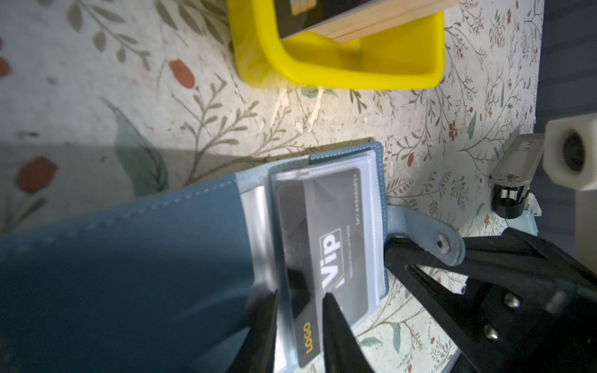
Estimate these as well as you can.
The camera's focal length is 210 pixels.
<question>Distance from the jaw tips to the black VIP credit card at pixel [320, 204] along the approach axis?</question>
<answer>Roughly 2.0 cm ahead of the tips.</answer>
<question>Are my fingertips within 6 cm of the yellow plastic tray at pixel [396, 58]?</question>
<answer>No.</answer>
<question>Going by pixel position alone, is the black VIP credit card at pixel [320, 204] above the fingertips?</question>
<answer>Yes.</answer>
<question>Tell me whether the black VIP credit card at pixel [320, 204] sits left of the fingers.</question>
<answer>No.</answer>
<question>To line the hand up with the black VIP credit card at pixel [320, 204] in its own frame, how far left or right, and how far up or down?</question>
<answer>It's 1.0 cm to the right and 3.8 cm up.</answer>
